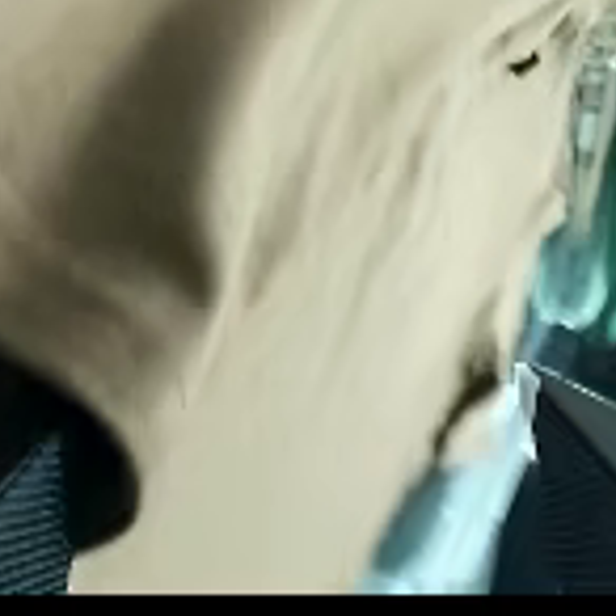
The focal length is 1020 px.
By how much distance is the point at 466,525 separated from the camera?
0.795 meters

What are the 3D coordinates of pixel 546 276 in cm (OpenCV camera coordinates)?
(23.3, -3.1, 99.3)

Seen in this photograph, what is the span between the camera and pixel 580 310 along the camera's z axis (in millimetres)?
1025

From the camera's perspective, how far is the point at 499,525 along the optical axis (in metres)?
0.861

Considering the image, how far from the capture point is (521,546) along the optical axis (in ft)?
2.826

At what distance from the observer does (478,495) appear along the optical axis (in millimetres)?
812

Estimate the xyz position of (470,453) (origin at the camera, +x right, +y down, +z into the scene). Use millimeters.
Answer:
(117, 105, 735)

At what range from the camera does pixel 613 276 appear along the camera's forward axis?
100.4 centimetres

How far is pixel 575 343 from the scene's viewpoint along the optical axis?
45.80 inches

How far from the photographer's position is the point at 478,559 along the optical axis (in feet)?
2.749

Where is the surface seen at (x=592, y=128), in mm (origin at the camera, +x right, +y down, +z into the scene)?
(254, -160, 898)

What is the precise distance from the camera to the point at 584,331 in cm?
107.4
